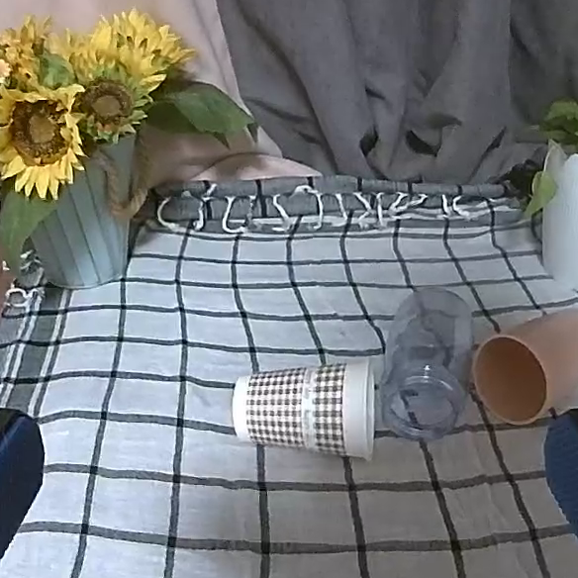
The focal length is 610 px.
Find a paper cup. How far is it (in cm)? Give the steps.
Pixel: (320, 407)
Edge pixels: (233, 403), (374, 409)
Apparent size = √((374 − 233)² + (409 − 403)²) = 141 px
Physical size ≈ 9.8 cm
Distance from the camera = focal length × physical size ÷ apparent size = 610 × 9.8 ÷ 141 = 42.4 cm
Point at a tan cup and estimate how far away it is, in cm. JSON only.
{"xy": [539, 380], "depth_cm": 45.5}
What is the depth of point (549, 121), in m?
0.56
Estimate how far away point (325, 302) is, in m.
0.60
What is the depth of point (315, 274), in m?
0.65
